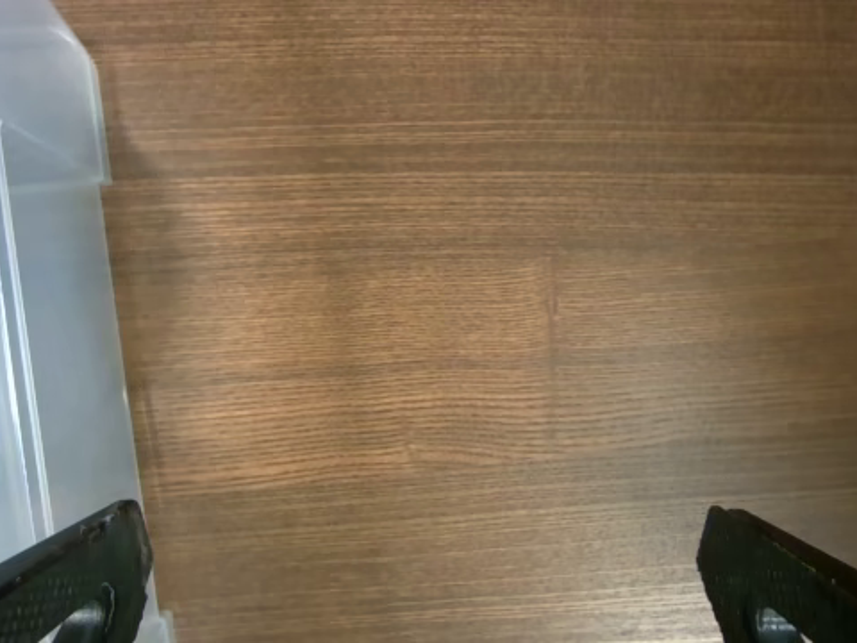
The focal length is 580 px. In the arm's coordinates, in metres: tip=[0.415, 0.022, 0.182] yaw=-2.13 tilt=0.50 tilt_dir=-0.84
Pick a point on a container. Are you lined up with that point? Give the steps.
Container: pixel (2, 70)
Going straight down, the gripper lands at: (384, 409)
Error right in the image ≈ -0.116 m
Error up in the image ≈ 0.109 m
Image right, in the arm's axes = (cos(yaw), sin(yaw)) = (cos(-2.13), sin(-2.13)) = (-0.531, -0.848)
Image up, in the arm's axes = (-sin(yaw), cos(yaw)) = (0.848, -0.531)
Move = error right × image right + error up × image up = -0.116 × (-0.531, -0.848) + 0.109 × (0.848, -0.531) = (0.154, 0.040) m
Goal = tip + move = (0.415, 0.022) + (0.154, 0.040) = (0.569, 0.062) m
Length of the move = √(0.154² + 0.040²) = 0.159 m
Lined up (within 0.02 m)? 0.159 ≥ 0.02, so no
